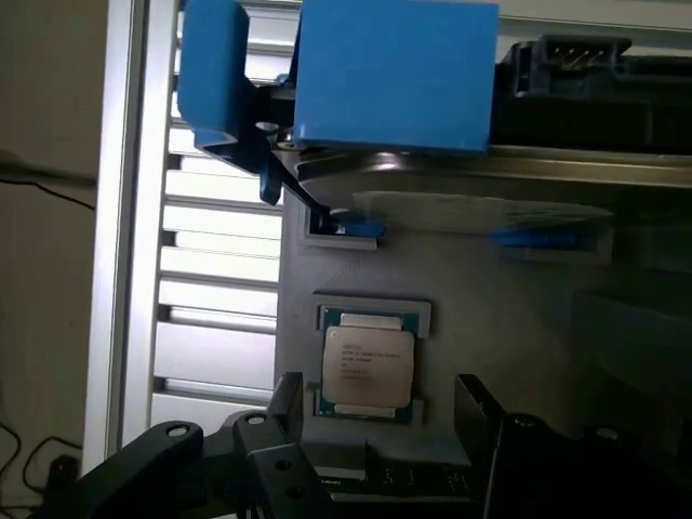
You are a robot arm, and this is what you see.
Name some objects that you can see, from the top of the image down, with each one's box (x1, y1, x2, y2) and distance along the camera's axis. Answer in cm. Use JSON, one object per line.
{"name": "blue plastic block", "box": [294, 0, 498, 152], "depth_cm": 5.4}
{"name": "blue plastic block", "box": [178, 0, 251, 146], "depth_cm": 5.1}
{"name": "green circuit board", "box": [317, 307, 420, 424], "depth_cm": 20.2}

